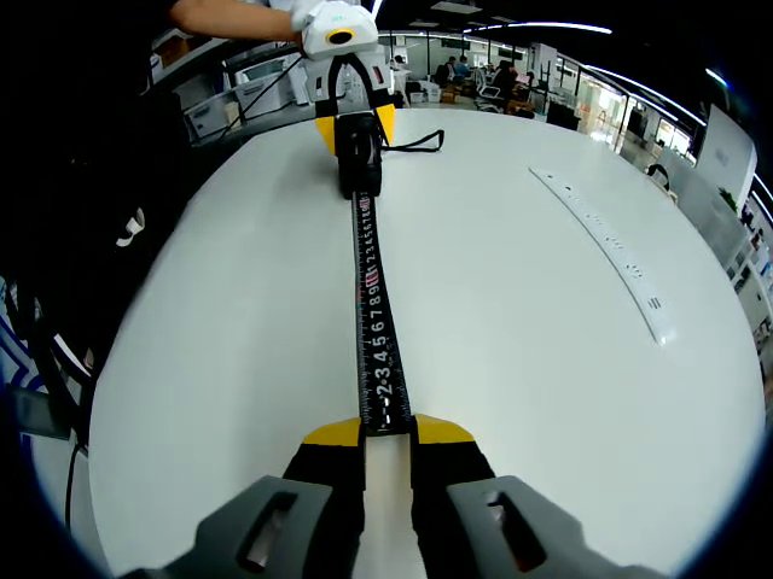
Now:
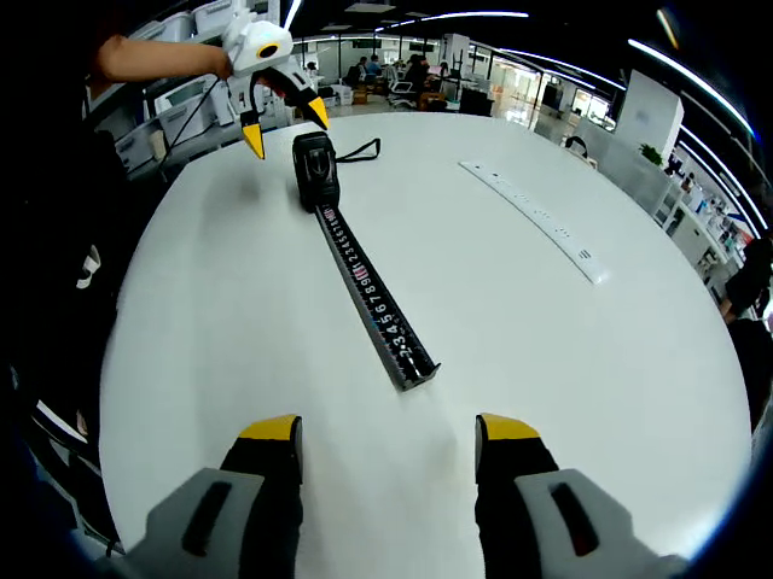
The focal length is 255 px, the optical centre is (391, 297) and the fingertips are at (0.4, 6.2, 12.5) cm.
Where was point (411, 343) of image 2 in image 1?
[395, 379]
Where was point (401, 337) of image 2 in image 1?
[387, 368]
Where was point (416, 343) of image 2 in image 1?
[400, 381]
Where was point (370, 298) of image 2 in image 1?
[370, 312]
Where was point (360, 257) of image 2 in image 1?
[377, 259]
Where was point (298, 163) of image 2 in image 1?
[338, 143]
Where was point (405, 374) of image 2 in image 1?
[371, 416]
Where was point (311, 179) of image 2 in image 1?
[349, 161]
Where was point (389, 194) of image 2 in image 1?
[441, 191]
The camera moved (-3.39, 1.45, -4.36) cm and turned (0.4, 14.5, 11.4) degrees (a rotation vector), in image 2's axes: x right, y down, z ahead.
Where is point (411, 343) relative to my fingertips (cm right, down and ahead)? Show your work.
Match in image 1: (395, 379)
Lens distortion: small
Corrected for the turn = (395, 379) rotated by (-0.4, -14.5, -11.4) degrees = (347, 387)
Parallax in x = 347 - 411 = -64 px
Pixels from centre = 347 - 391 = -44 px
Depth = (focal length * move right - pixels from centre * move ahead) / parallax = (255 * (-3.39) - (-44) * (-4.36)) / (-64) = (-864.45 - 191.84) / (-64) = -1056.29 / (-64) = 16.5 cm
Right of the camera = (x - centre x) * depth / focal length = (411 - 391) * 16.5 / 255 = 1.3 cm
Down from the camera = (y - centre y) * depth / focal length = (343 - 297) * 16.5 / 255 = 3.0 cm
Offset = (right, down, depth) - fingertips = (1.3, 3.0, 16.5) - (0.4, 6.2, 12.5) = (0.9, -3.2, 4.0) cm
Between the fingers? no
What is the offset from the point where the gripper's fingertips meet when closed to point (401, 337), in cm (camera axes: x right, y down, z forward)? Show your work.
Match in image 1: (387, 368)
Lens distortion: small
Corrected for the turn = (387, 368) rotated by (-0.4, -14.5, -11.4) degrees = (336, 378)
Parallax in x = 336 - 401 = -65 px
Pixels from centre = 336 - 391 = -55 px
Depth = (focal length * move right - pixels from centre * move ahead) / parallax = (255 * (-3.39) - (-55) * (-4.36)) / (-65) = (-864.45 - 239.8) / (-65) = -1104.25 / (-65) = 17.0 cm
Right of the camera = (x - centre x) * depth / focal length = (401 - 391) * 17.0 / 255 = 0.7 cm
Down from the camera = (y - centre y) * depth / focal length = (337 - 297) * 17.0 / 255 = 2.7 cm
Offset = (right, down, depth) - fingertips = (0.7, 2.7, 17.0) - (0.4, 6.2, 12.5) = (0.3, -3.5, 4.5) cm
Between the fingers? no
